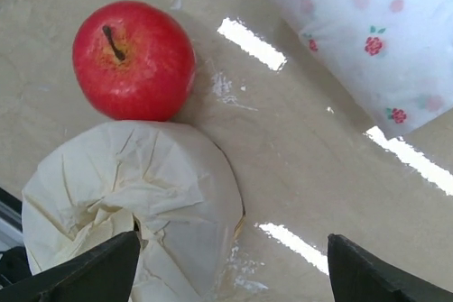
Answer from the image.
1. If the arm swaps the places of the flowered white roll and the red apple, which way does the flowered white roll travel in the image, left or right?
left
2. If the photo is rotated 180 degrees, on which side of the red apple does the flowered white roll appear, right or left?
left
